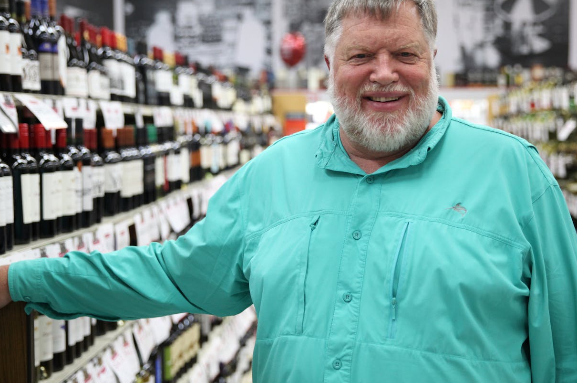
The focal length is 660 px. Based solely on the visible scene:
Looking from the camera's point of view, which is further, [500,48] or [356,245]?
[500,48]

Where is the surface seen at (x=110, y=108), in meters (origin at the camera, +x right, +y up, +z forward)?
(-0.73, 0.34, 2.68)

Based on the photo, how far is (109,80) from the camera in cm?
278

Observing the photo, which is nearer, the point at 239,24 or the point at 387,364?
the point at 387,364

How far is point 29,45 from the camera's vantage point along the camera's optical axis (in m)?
2.21

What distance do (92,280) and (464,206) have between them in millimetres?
978

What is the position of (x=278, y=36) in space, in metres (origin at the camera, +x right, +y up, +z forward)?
(-0.17, 2.67, 11.32)

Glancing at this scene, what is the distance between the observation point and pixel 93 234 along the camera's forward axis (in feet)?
7.74

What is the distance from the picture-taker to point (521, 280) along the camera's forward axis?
5.11 feet

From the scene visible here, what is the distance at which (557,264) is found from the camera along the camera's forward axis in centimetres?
154

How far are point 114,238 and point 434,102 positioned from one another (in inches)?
56.6

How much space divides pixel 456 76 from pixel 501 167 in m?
9.05

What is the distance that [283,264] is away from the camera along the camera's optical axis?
1640 mm

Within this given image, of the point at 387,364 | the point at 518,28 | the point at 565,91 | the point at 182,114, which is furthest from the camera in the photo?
the point at 518,28

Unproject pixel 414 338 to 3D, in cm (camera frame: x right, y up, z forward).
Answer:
(28, -33, 149)

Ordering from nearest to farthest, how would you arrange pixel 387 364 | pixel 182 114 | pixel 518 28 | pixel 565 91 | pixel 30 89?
pixel 387 364, pixel 30 89, pixel 182 114, pixel 565 91, pixel 518 28

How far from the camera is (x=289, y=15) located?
1126 cm

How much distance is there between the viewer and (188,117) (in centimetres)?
402

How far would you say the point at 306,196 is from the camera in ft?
5.65

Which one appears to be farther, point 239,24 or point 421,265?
point 239,24

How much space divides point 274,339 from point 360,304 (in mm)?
249

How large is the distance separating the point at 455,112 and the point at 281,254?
814 centimetres

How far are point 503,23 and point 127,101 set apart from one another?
9.44m
